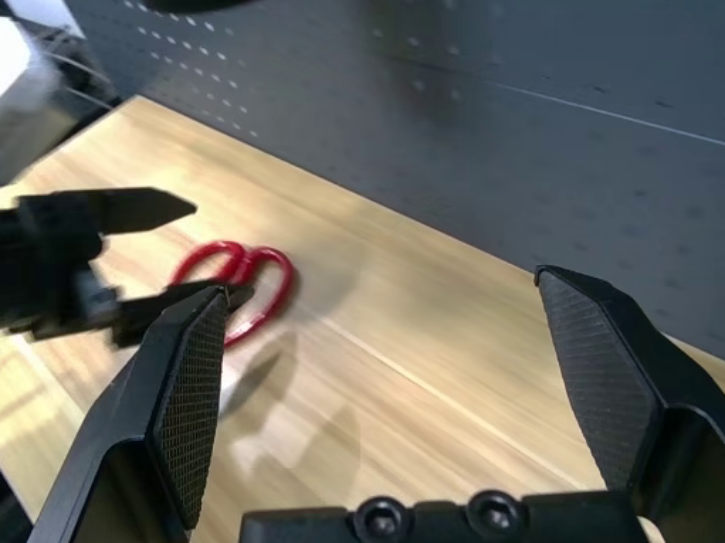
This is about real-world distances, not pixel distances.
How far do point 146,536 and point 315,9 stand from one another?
0.31 m

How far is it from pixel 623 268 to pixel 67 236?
0.925 feet

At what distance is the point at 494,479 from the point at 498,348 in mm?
75

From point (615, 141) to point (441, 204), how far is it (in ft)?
0.44

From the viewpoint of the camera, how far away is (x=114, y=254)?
44.2cm

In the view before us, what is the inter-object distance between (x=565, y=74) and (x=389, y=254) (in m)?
0.17

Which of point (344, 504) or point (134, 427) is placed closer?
point (134, 427)

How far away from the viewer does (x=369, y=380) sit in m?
0.32

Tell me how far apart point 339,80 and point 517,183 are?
0.13m

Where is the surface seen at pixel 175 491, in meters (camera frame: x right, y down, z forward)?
(-0.030, 0.035, 0.088)

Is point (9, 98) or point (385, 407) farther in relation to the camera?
point (385, 407)

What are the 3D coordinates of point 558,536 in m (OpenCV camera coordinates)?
(0.021, 0.029, 0.062)

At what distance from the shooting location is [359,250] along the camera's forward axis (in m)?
0.39

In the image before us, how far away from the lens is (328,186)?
445mm

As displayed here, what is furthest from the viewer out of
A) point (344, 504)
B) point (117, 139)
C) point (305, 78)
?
point (117, 139)

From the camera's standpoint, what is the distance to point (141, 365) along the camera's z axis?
0.09 metres

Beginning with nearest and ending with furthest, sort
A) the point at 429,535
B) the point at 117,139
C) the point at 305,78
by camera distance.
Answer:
the point at 429,535 < the point at 305,78 < the point at 117,139

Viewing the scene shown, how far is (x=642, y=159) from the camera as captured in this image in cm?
25.0

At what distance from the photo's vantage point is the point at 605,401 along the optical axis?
0.323 ft

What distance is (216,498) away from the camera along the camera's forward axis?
29.4 centimetres

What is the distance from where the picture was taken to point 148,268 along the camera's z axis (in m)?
0.42

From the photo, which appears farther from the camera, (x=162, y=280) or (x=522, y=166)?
(x=162, y=280)

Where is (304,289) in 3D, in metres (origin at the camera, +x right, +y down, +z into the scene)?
(-0.039, 0.012, 0.375)
